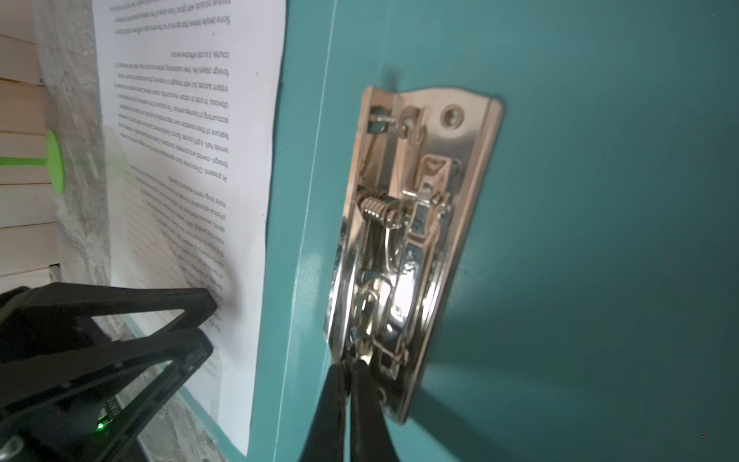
How much farther off is the spot at (38, 132) than the spot at (470, 74) in cm? Number only.
Answer:
28.5
the depth at the spot at (254, 310) in cm? Number only.
Answer:
13.3
the spot at (74, 221) vs the spot at (384, 341), which is further away
Answer:
spot at (74, 221)
What's the depth to the spot at (603, 12) in cm? Number only.
Answer:
5.8
What's the distance between the spot at (470, 74) and the spot at (603, 12) in cm? Number only.
Answer:
2.4
How far does the camera sit from the spot at (470, 372) in cm? Number only.
Answer:
8.4
